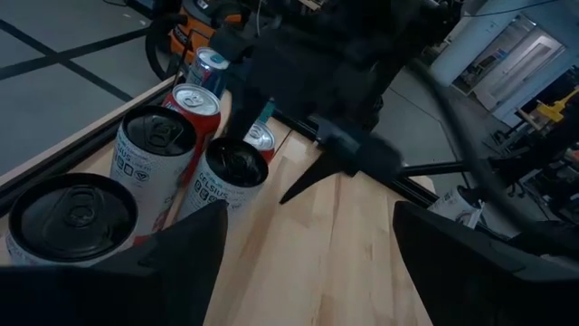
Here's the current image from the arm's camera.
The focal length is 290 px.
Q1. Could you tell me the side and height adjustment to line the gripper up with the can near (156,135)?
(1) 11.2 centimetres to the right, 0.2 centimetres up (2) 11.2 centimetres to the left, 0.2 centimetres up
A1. 2

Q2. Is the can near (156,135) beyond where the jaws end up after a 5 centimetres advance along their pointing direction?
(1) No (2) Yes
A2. 2

